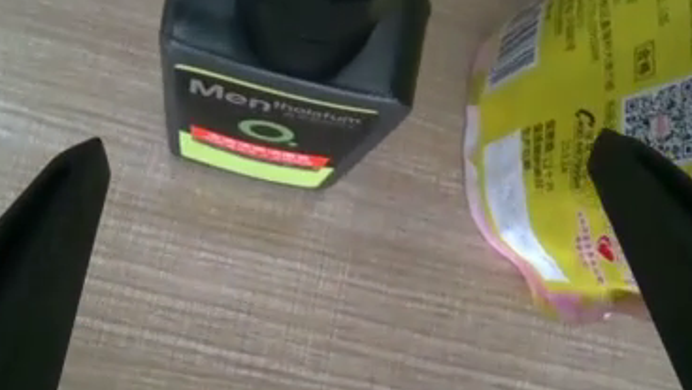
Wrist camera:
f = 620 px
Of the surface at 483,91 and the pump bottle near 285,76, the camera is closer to the pump bottle near 285,76.
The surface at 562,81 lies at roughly 0.229 metres from the camera.
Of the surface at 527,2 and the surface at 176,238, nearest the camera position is the surface at 176,238.
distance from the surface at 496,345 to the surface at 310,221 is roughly 0.094 metres
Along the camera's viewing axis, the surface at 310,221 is 0.248 metres out.
